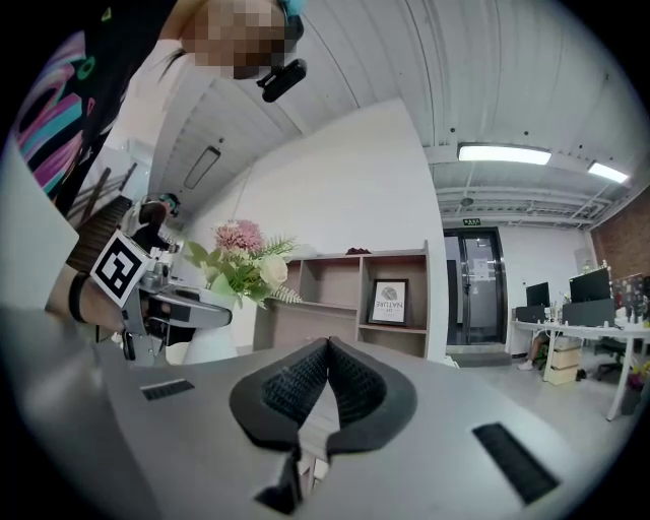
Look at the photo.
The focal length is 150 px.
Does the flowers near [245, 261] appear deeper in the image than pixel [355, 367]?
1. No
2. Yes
2
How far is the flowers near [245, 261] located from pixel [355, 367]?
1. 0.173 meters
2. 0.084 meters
1
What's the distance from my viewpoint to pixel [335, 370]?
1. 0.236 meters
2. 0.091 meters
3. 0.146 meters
2
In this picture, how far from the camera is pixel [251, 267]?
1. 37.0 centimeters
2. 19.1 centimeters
2
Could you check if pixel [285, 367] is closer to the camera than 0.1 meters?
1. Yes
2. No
1
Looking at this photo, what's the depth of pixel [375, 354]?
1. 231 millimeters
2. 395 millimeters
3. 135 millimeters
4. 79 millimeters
4
